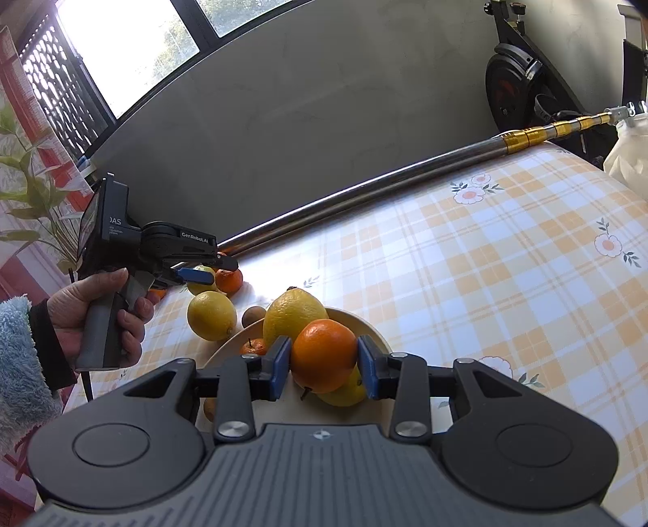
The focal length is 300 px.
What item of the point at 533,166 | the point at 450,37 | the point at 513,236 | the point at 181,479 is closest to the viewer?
the point at 181,479

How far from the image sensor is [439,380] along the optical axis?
0.085 meters

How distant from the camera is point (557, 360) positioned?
0.149m

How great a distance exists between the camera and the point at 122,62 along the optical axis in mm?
1123

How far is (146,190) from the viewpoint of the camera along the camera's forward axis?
1.465 metres

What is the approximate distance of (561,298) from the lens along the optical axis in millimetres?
177

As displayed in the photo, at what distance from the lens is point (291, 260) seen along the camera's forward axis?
0.394 meters

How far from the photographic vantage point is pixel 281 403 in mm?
229

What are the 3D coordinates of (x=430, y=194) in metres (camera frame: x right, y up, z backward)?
(0.139, 0.093, -0.361)

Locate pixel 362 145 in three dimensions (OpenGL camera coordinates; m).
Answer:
(0.192, 0.568, -1.322)

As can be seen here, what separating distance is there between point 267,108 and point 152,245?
46.63 inches

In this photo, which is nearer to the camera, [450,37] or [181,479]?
[181,479]

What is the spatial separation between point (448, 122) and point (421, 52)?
1.179 feet

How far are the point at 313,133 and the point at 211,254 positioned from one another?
3.753 feet

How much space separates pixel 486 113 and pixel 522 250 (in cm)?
132.5

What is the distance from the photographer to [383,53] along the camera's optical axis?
3.412 ft

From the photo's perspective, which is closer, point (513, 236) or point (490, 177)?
point (513, 236)

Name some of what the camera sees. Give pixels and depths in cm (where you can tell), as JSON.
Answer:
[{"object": "brown kiwi", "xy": [253, 317], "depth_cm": 30.5}, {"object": "big lemon", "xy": [293, 315], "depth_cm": 21.9}, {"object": "small orange", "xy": [253, 348]}, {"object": "white bag", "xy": [630, 158]}, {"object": "yellow fruit", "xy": [348, 391]}, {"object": "loose lemon", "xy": [212, 315], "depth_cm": 30.4}]
